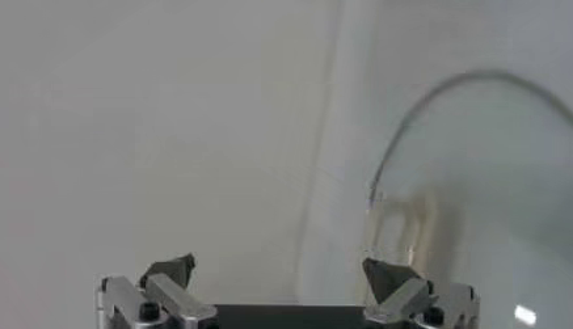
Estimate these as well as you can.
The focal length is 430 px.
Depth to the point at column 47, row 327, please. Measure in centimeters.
About 64.1 centimeters.

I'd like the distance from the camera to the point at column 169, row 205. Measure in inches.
About 26.0 inches.

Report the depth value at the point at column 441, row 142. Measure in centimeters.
About 36.6 centimeters.

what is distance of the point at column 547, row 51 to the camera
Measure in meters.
About 0.272 meters.

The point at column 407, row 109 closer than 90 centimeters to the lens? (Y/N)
Y.

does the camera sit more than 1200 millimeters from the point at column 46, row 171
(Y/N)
N.

